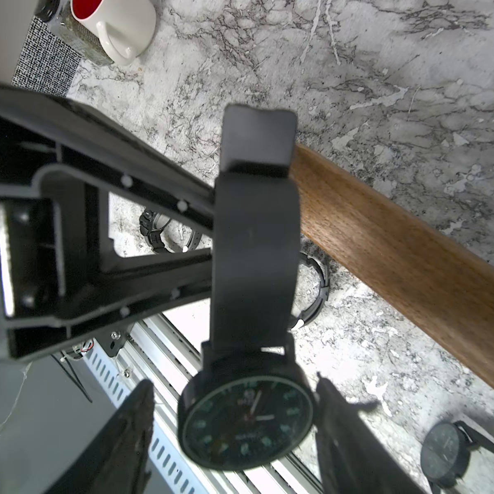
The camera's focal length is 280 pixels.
> Give me the depth of the bare wooden stand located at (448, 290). Use a full sentence.
The bare wooden stand appears at a camera distance of 0.155 m.
> How far do the fingertips need to slide left or right to match up with the bare wooden stand? Use a full sentence.
Laterally, the bare wooden stand lies away from the gripper tips by 0.119 m to the right.
